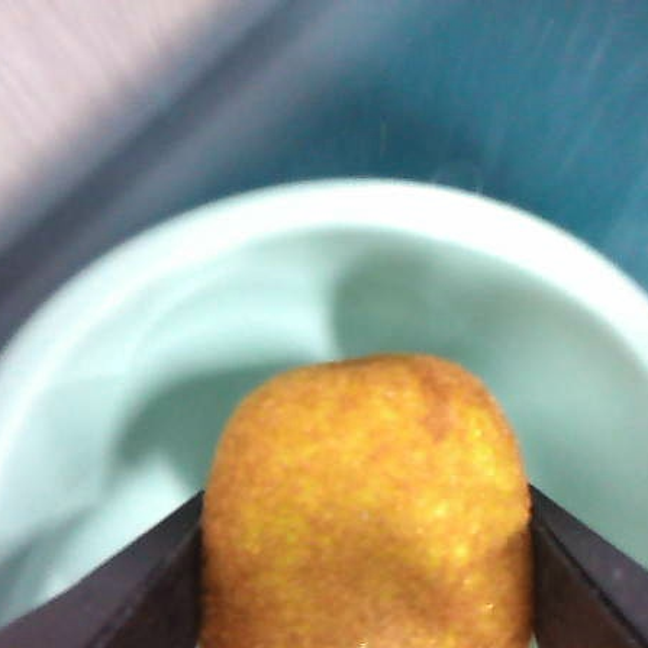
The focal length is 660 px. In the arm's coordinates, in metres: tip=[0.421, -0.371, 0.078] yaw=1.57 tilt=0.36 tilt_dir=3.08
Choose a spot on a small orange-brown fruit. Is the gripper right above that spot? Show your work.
Small orange-brown fruit: at (370, 529)
Going straight down, the gripper lands at: (372, 506)
Gap right in the picture ≈ -0.001 m
Gap up in the picture ≈ 0.004 m
Picture right, in the arm's axes = (cos(yaw), sin(yaw)) = (cos(1.57), sin(1.57)) = (0.001, 1.000)
Picture up, in the arm's axes = (-sin(yaw), cos(yaw)) = (-1.000, 0.001)
Move = gap right × picture right + gap up × picture up = -0.001 × (0.001, 1.000) + 0.004 × (-1.000, 0.001) = (-0.004, -0.001) m
Target = tip + move = (0.421, -0.371) + (-0.004, -0.001) = (0.417, -0.372) m
Distance to move = √((-0.004)² + (-0.001)²) = 0.004 m
Lined up (within 0.02 m)? 0.004 < 0.02, so yes
